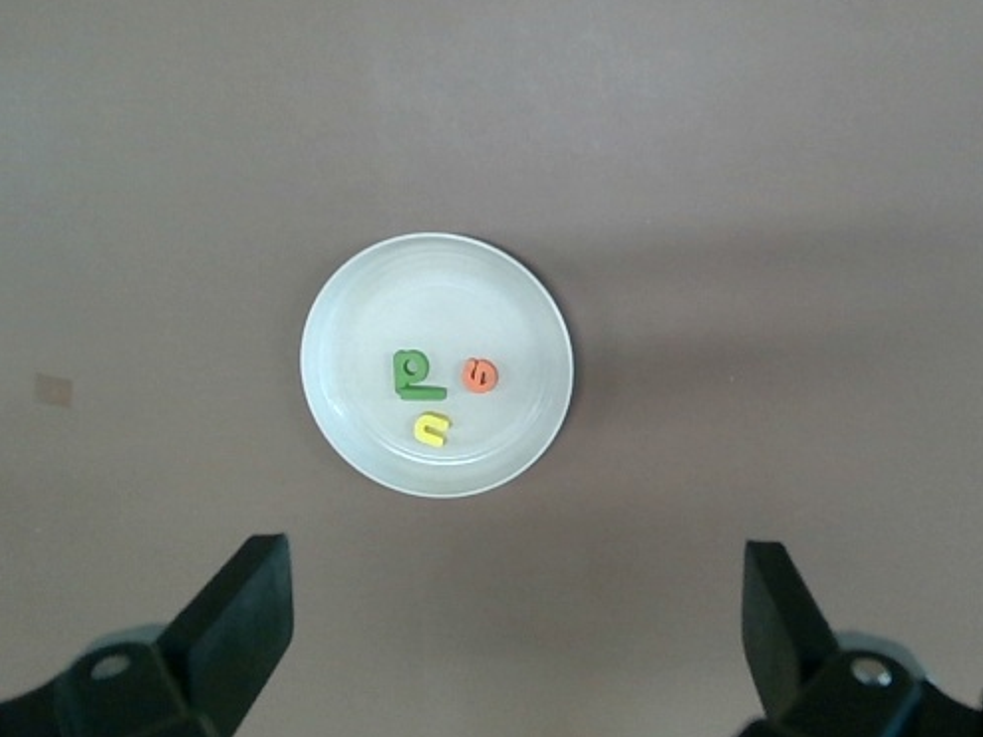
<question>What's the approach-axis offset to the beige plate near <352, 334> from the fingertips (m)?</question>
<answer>Roughly 0.412 metres.</answer>
